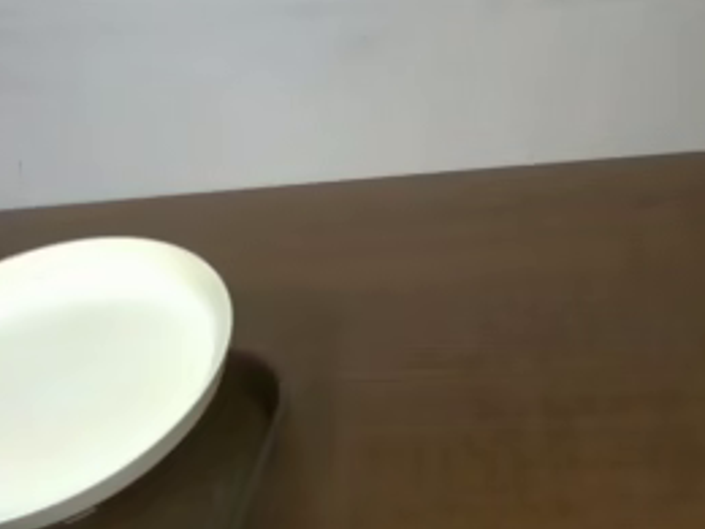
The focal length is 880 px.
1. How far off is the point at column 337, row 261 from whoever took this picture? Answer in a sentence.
The z-distance from the camera to the point at column 337, row 261 is 21.0 inches.
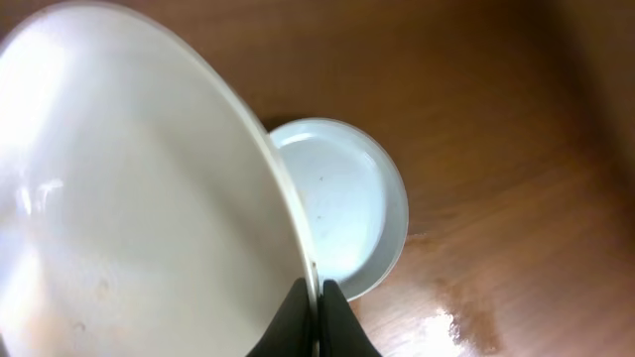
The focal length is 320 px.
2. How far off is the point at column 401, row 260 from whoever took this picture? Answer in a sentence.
The z-distance from the camera to the point at column 401, row 260 is 14.3 inches.
